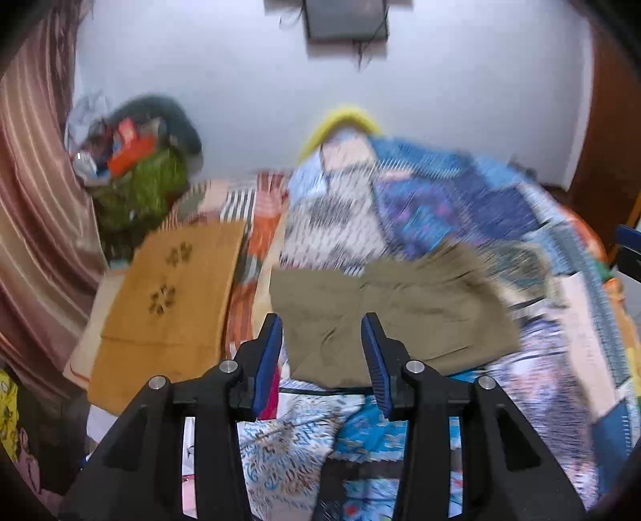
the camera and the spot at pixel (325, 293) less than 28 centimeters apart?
no
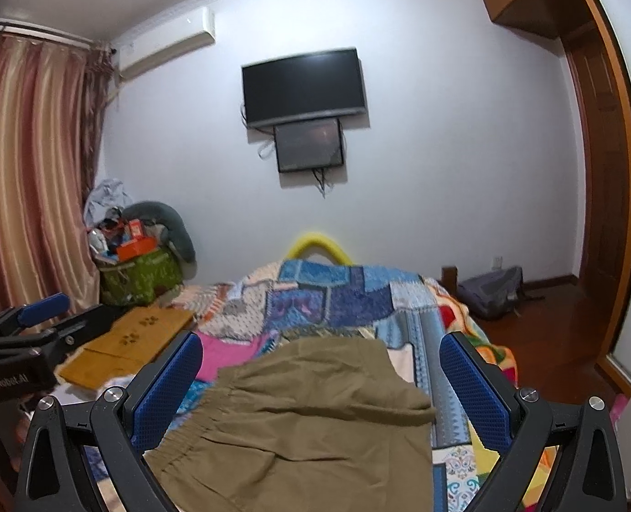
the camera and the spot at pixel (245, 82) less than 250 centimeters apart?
yes
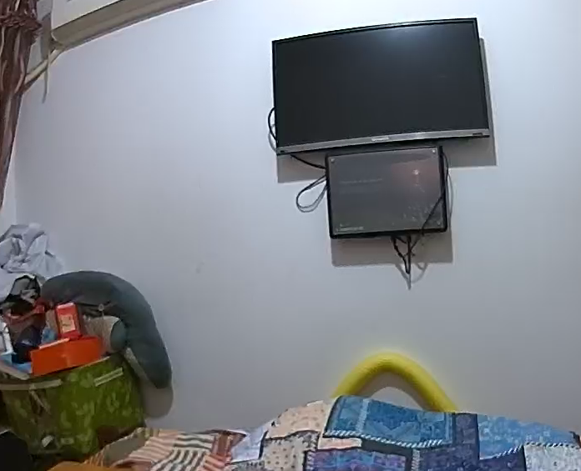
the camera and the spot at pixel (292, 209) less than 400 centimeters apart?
yes
